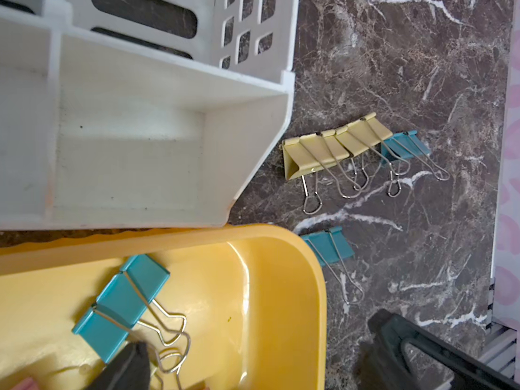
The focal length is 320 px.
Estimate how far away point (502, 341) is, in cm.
48.3
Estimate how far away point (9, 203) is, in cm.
13.1
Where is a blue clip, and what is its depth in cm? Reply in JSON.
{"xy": [120, 304], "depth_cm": 17.1}
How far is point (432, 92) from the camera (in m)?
0.329
